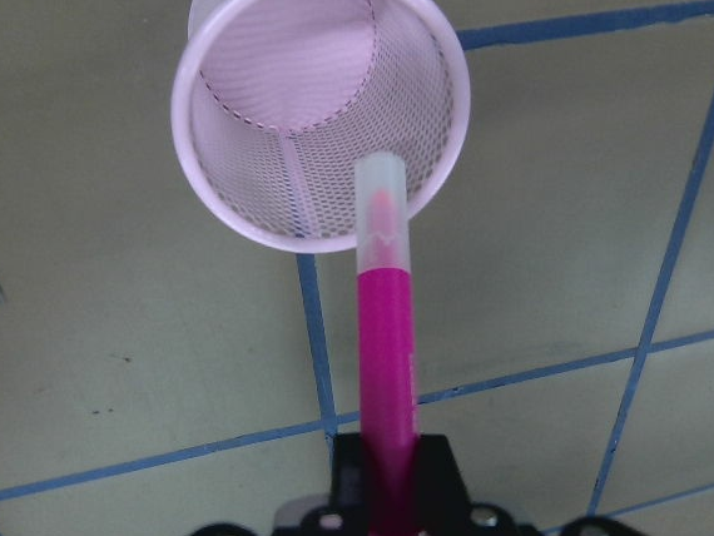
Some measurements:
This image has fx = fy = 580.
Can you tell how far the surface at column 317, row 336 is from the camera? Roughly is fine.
~36 centimetres
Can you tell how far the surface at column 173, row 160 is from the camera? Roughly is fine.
~27 centimetres
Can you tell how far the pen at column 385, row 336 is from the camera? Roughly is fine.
~16 centimetres
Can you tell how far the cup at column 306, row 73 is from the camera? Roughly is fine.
~25 centimetres
